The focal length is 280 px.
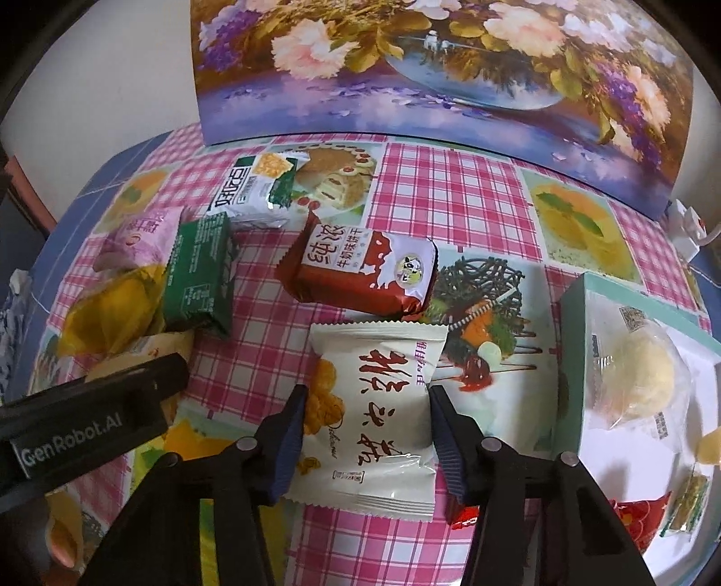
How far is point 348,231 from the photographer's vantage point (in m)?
0.146

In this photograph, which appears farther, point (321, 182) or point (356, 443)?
point (321, 182)

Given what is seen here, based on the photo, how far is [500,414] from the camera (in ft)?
0.403

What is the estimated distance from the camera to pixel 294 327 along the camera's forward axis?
0.149 metres

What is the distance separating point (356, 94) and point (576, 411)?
301 mm

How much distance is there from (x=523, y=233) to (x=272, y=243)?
0.179 metres

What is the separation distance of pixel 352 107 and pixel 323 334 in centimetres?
23.3

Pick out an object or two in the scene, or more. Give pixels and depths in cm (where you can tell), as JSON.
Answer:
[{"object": "white snack packet", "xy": [376, 424], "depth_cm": 10.5}, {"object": "checked tablecloth", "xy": [455, 189], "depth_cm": 19.3}, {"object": "white-and-green pack", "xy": [255, 189], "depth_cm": 16.6}, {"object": "wrapped round cake", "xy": [645, 374]}, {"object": "flower painting", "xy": [451, 68]}, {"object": "green pack", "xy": [201, 275], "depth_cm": 13.7}]

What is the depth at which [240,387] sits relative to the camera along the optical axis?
13.5 centimetres

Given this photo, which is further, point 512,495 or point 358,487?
point 358,487

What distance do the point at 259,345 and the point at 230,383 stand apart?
0.090ft

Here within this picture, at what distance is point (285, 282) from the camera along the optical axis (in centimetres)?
13.5

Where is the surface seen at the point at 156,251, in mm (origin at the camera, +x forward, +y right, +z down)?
(155, -151, -48)

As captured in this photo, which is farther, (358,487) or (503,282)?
(503,282)

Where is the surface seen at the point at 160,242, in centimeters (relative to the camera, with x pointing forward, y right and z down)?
(15.7, -15.1, -5.6)

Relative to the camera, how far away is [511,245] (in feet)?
0.548

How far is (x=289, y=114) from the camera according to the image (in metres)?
0.229

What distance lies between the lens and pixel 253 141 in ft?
0.825
